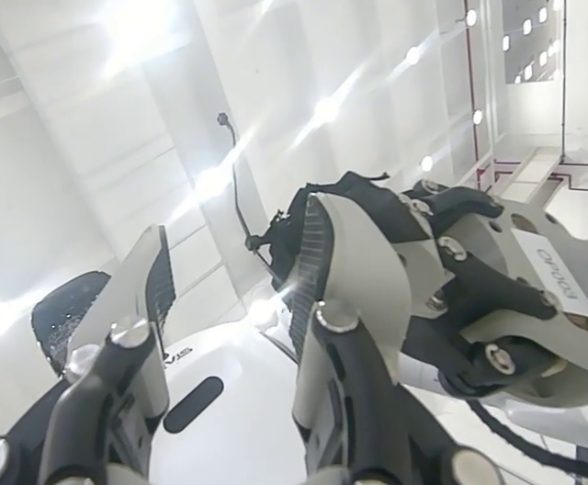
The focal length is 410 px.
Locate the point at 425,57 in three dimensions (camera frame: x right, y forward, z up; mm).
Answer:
(2053, 6911, 3032)

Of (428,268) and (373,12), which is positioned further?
(373,12)

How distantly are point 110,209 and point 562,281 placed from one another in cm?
537.7

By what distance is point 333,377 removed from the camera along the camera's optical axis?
3.33 inches

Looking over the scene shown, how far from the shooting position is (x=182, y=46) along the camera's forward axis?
4931 mm

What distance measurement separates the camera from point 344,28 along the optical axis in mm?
5867

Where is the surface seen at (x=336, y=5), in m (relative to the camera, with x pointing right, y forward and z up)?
(0.544, 5.708, 3.337)

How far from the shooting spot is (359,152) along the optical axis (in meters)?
6.548

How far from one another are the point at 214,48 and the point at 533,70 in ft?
17.740

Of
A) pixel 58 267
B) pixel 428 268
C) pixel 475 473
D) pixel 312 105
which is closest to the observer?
pixel 475 473

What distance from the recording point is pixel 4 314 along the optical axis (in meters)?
4.127

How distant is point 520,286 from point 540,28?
8.462 meters

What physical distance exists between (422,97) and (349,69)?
1.655 m

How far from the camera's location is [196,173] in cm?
561.2

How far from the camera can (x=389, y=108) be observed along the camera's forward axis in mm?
6738

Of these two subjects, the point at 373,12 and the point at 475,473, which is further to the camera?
the point at 373,12

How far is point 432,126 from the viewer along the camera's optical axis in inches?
290.80

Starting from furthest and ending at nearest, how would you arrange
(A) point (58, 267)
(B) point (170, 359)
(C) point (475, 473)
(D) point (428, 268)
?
(A) point (58, 267) > (B) point (170, 359) > (D) point (428, 268) > (C) point (475, 473)

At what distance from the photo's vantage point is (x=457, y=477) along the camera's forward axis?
0.071 meters

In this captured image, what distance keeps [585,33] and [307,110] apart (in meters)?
4.208

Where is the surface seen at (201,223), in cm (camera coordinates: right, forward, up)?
(-129.3, 541.7, 27.2)

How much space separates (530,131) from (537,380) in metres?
8.746
